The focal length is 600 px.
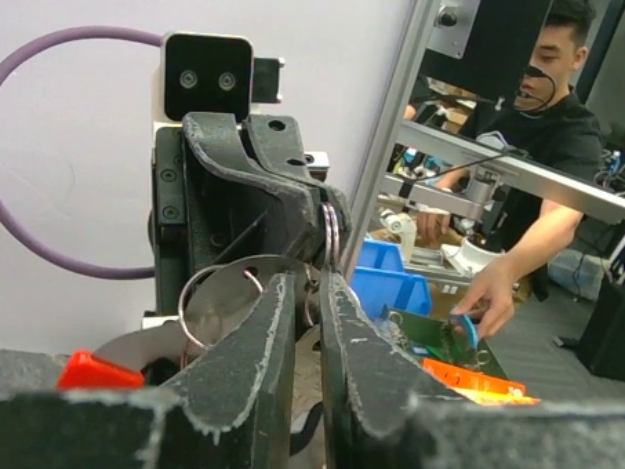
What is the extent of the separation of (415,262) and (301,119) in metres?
0.76

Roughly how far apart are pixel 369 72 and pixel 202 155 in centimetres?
63.9

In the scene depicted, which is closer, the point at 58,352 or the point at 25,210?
the point at 25,210

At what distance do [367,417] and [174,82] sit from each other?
0.776 ft

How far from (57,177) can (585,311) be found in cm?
370.0

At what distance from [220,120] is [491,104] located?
825mm

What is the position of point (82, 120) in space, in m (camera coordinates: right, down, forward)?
(-0.300, -0.149, 0.771)

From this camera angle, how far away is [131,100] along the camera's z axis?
77.3 centimetres

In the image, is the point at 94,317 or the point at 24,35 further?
the point at 94,317

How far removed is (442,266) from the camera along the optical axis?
1.52 metres

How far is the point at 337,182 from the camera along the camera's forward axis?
0.88 meters

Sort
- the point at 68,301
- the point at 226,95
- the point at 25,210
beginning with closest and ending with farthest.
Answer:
the point at 226,95 → the point at 25,210 → the point at 68,301

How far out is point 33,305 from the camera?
2.804 feet

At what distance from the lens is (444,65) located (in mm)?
967

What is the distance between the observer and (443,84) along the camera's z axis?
3.267ft

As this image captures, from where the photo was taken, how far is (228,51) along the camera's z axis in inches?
10.85

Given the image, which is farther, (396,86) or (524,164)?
(524,164)

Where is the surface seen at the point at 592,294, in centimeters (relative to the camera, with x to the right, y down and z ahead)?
(185.2, 39.5, 393.8)

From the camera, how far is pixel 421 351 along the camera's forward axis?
1.05 m

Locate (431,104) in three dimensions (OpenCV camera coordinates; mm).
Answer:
(203, -225, 1015)

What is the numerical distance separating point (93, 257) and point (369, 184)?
0.41 meters

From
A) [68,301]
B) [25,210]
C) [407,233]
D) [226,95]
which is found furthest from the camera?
[407,233]

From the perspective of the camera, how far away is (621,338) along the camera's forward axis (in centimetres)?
295.6
